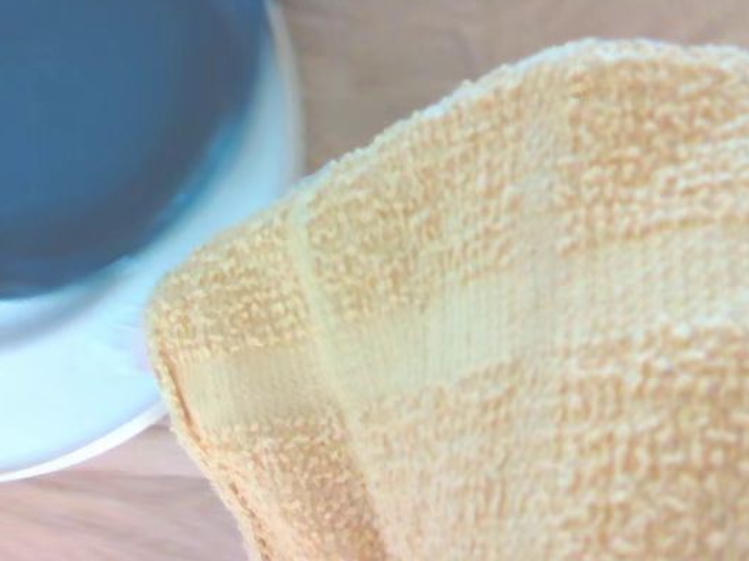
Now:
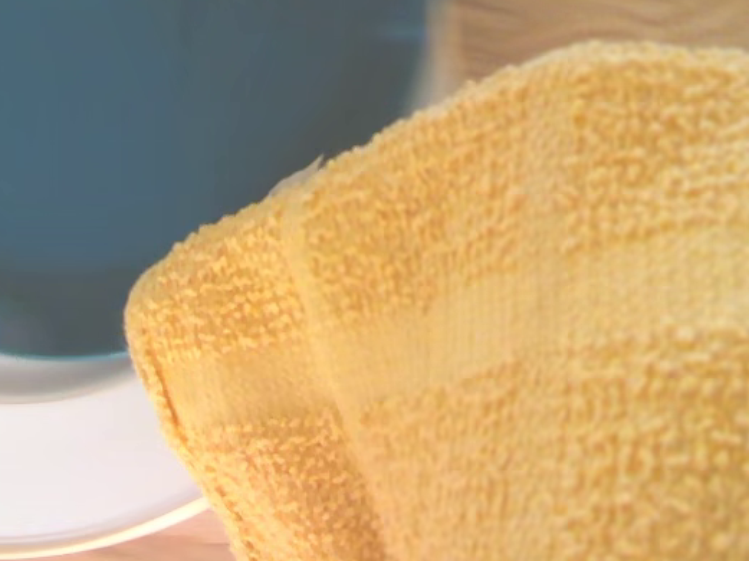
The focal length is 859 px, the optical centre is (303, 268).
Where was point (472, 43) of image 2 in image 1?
[307, 36]
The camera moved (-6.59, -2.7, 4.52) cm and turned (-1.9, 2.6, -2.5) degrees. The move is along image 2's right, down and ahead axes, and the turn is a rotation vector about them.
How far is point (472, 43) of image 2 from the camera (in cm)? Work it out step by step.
In image 1: (307, 36)
Lens distortion: small
Without the rotation = (307, 36) rotated by (1.9, -2.6, 2.5) degrees = (279, 5)
Parallax in x = 279 - 472 = -193 px
Pixels from centre = 279 - 303 = -24 px
Depth = (focal length * move right - pixels from centre * move ahead) / parallax = (859 * (-6.59) - (-24) * 4.52) / (-193) = (-5660.81 - (-108.48)) / (-193) = -5552.33 / (-193) = 28.8 cm
